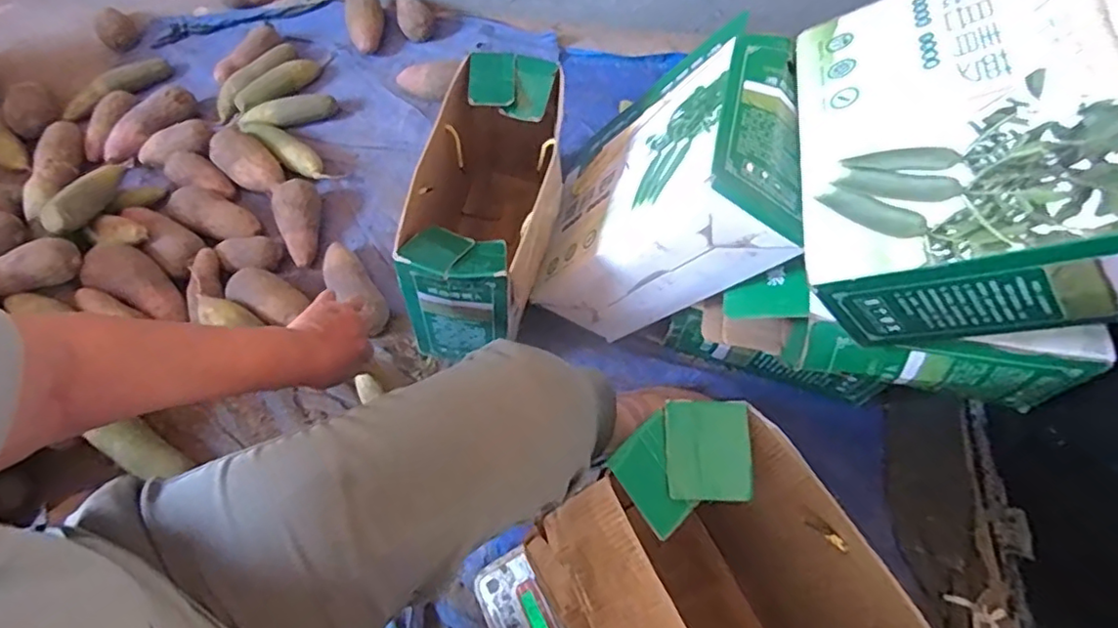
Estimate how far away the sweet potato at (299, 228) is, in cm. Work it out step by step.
Edges: (283, 182), (311, 265)
Real span ≈ 14.4 cm
Span in pixels = √((311 − 283)² + (265 − 182)²) = 88 px
Focal length ≈ 600 px
Depth = focal length × real span / span in pixels = 600 × 14.4 / 88 = 98.2 cm
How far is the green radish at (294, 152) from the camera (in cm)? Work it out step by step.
Edges: (239, 124), (337, 178)
Real span ≈ 20.1 cm
Span in pixels = √((337 − 239)² + (178 − 124)²) = 112 px
Depth = focal length × real span / span in pixels = 600 × 20.1 / 112 = 107.7 cm
